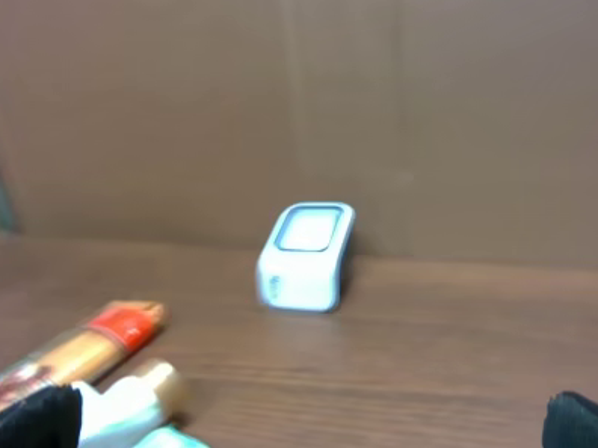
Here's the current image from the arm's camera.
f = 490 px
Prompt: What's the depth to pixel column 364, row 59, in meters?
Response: 0.599

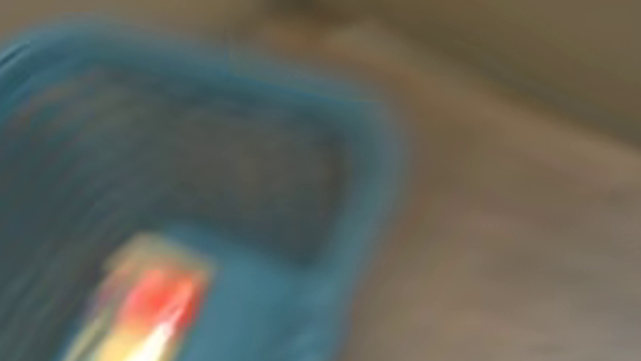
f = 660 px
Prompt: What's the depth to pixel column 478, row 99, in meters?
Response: 0.764

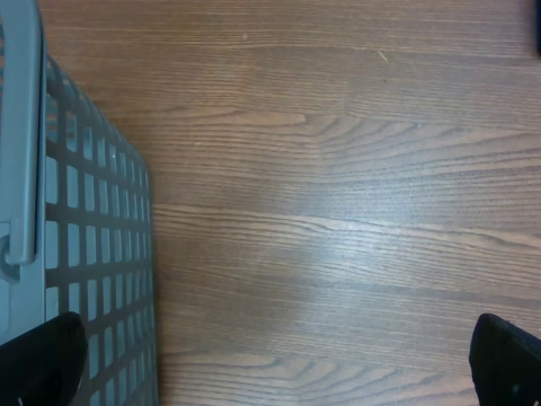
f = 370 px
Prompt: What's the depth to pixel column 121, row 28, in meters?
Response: 0.475

